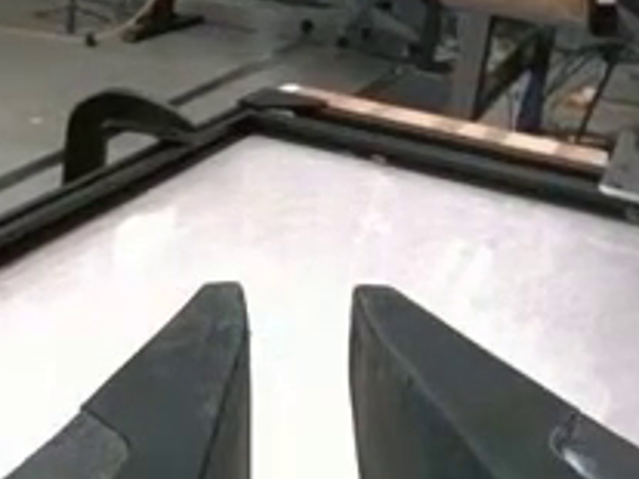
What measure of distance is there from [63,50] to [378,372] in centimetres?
459.2

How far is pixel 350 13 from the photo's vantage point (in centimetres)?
509.4

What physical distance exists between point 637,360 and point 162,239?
0.275 meters

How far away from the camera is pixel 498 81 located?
2.694 meters

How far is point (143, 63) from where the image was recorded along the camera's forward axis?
4430mm

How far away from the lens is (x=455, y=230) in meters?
0.693

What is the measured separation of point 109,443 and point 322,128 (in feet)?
2.525

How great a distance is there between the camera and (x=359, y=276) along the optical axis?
1.973 ft

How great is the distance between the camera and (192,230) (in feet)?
2.068

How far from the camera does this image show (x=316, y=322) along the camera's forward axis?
0.539 metres

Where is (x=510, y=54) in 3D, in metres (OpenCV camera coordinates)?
(0.503, -0.499, 2.719)

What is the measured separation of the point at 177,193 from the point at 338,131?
19.2 centimetres

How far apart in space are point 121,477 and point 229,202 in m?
0.617

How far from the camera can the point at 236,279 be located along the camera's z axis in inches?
22.53

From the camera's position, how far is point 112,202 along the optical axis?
647mm

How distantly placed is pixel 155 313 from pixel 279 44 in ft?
15.044

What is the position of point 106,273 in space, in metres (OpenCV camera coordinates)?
(-0.121, 0.019, 0.556)

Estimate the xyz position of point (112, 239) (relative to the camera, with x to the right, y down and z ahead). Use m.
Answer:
(-0.126, 0.000, 0.598)
